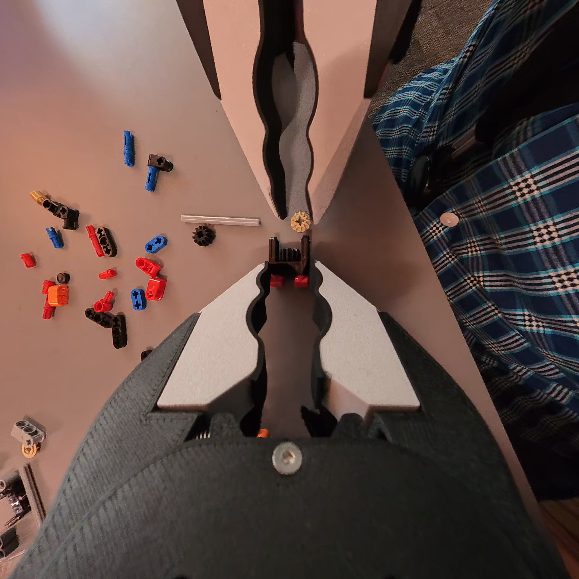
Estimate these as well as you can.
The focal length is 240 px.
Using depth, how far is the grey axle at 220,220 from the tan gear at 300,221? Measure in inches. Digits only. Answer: 2
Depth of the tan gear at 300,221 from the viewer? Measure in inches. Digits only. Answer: 6
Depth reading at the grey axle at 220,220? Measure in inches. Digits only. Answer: 6
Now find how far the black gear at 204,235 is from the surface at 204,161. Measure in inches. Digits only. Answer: 2
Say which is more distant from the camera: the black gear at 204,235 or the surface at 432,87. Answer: surface at 432,87
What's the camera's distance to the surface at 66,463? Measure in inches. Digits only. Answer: 7
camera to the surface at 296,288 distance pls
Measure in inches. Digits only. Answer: 6
